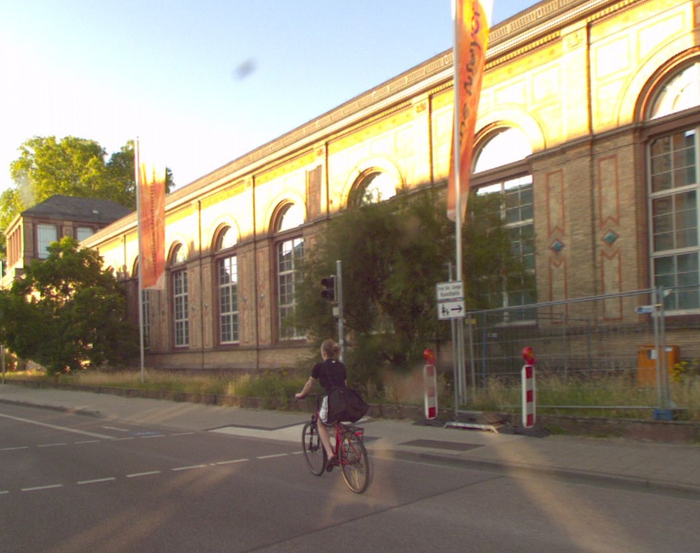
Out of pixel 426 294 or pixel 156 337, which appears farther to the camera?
pixel 156 337

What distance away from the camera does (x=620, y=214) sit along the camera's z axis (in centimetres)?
1601

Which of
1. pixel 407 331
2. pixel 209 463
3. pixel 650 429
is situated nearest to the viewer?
pixel 209 463

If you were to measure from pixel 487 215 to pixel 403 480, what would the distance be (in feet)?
26.1

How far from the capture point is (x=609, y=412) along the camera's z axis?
10.4 meters

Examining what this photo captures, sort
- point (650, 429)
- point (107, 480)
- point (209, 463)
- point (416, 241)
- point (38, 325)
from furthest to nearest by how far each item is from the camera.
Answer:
point (38, 325) > point (416, 241) > point (650, 429) > point (209, 463) > point (107, 480)

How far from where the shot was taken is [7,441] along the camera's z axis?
10.7m

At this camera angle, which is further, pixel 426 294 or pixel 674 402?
pixel 426 294

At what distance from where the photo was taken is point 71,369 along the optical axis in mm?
30547

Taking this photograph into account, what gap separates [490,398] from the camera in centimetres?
1234

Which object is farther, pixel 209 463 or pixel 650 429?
pixel 650 429

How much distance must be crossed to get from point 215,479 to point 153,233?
58.7ft

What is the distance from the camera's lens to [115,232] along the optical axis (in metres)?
38.4

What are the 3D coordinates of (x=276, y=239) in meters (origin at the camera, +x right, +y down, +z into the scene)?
(-3.40, -1.53, 26.46)

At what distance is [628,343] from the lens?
15547 millimetres

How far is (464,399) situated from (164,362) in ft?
81.9

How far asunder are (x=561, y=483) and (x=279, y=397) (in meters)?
9.64

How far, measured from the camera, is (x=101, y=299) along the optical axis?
101ft

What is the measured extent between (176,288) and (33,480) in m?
27.0

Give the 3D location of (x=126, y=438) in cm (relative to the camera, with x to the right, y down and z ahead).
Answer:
(-455, 319, 1144)

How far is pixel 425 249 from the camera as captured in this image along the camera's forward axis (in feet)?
45.9

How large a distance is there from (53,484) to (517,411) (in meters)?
7.91

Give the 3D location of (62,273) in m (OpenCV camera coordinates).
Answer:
(-16.16, -0.29, 32.14)
